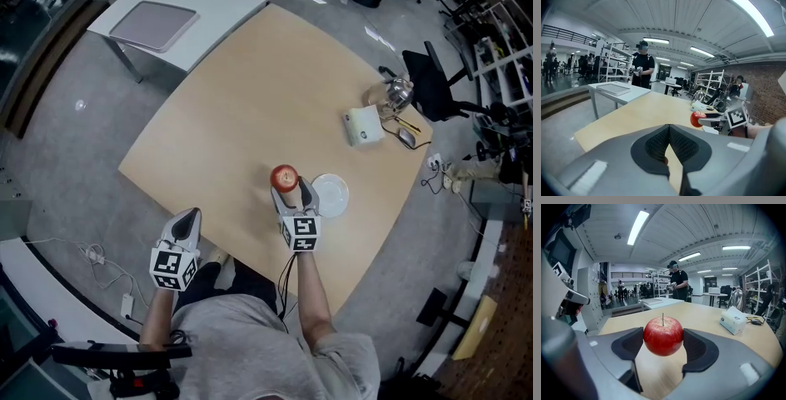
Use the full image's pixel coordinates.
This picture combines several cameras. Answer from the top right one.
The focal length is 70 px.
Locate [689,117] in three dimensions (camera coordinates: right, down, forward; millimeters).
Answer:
(213, 165, 524)

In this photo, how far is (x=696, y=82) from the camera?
445.0 cm

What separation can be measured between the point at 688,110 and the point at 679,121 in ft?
0.803

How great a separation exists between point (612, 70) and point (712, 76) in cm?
583.2

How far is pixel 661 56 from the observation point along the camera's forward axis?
184.34 inches

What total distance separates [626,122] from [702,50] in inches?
130.56

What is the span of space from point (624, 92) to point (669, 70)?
16.383 feet

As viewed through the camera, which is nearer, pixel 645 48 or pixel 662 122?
pixel 662 122

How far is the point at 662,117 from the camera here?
458mm

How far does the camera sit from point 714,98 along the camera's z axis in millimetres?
1278

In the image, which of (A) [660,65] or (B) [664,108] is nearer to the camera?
(B) [664,108]

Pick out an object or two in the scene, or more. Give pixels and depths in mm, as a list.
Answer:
- headset [640,45]: 1005 mm

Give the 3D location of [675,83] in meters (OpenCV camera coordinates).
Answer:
(0.494, -0.600, 2.741)

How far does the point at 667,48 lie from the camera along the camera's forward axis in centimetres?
351.6

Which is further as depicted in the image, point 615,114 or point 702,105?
point 702,105

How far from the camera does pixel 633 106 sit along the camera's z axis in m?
0.516

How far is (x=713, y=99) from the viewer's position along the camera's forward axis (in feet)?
4.234

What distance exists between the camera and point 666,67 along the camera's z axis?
16.649ft
